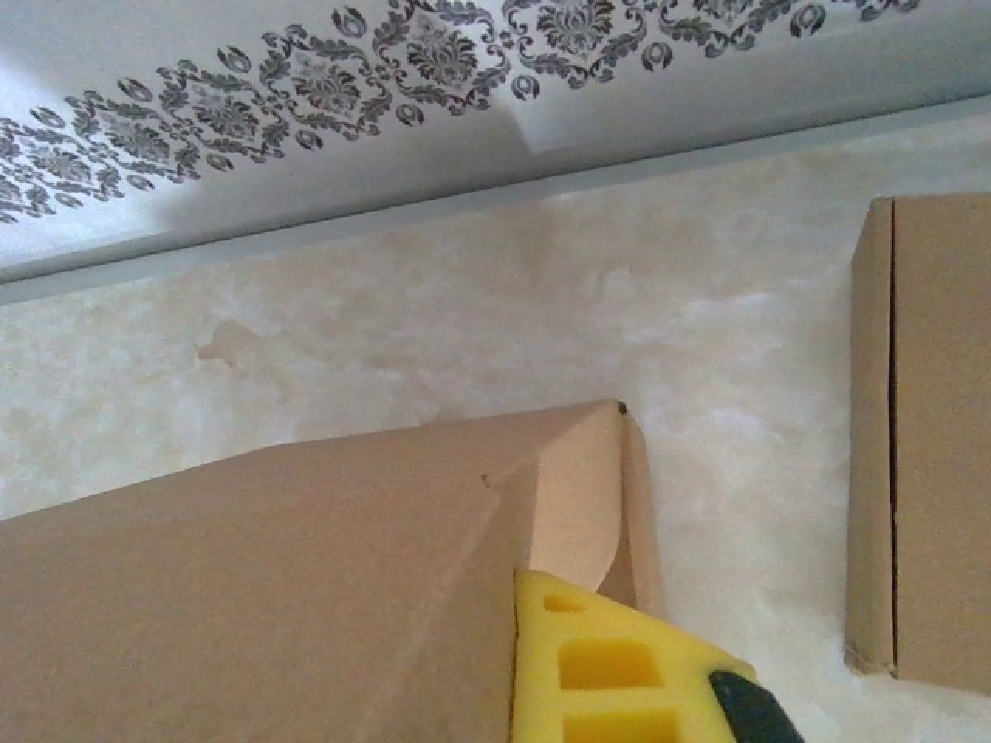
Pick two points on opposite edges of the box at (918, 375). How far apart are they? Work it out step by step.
Actual span ≈ 14.9 cm
Edges: (918, 198), (918, 678)
Span in the image = 678 - 198 = 480 px
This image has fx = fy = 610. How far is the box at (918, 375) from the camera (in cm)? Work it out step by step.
Depth = focal length * actual span / span in the image = 610 * 14.9 / 480 = 18.9 cm
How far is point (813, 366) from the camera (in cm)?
24.5
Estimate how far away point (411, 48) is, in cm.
26.4
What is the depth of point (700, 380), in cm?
25.9
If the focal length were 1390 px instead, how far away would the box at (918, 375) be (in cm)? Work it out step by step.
Depth = focal length * actual span / span in the image = 1390 * 14.9 / 480 = 43.1 cm
